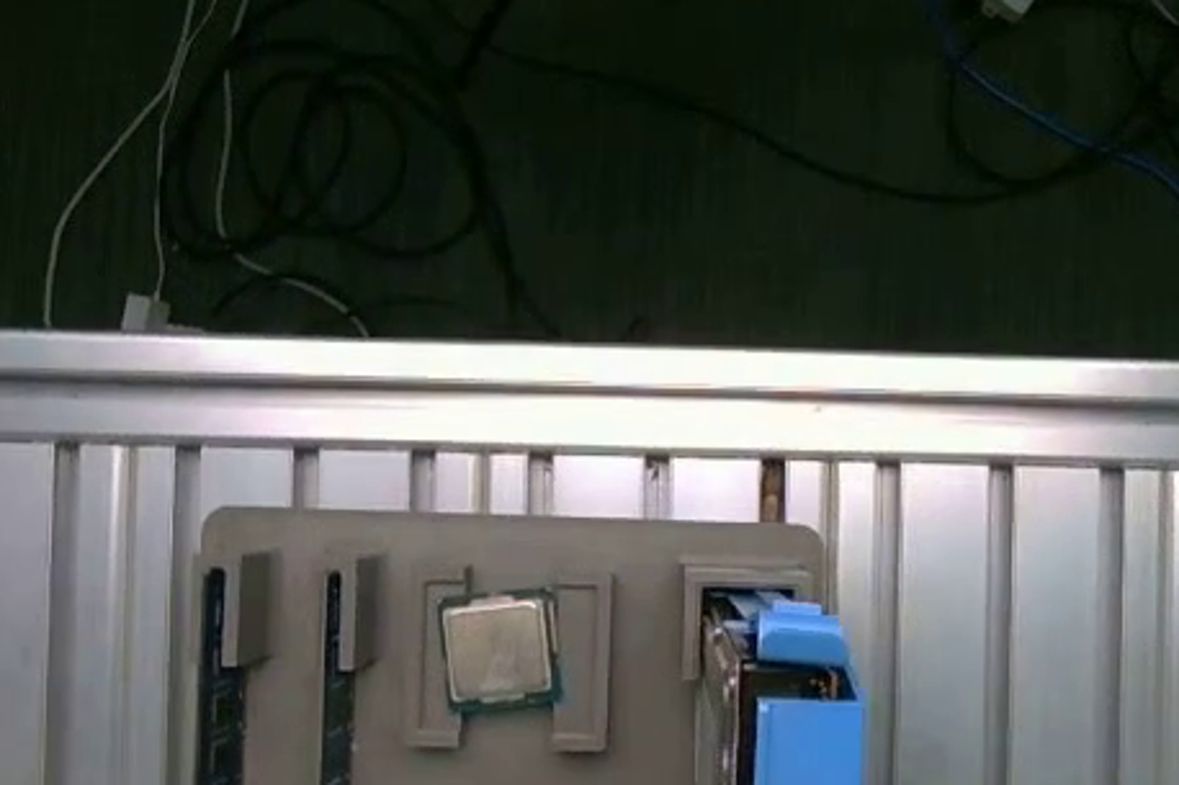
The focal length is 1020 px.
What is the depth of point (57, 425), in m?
0.342
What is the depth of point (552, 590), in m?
0.332
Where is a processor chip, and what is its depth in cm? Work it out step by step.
Position in the image: (498, 637)
Edges: (495, 595), (505, 705)
Span in pixels = sqrt((505 - 495)^2 + (705 - 595)^2) = 110 px
Real span ≈ 3.6 cm
Distance = focal length * real span / span in pixels = 1020 * 3.6 / 110 = 33.4 cm
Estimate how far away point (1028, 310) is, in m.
1.199
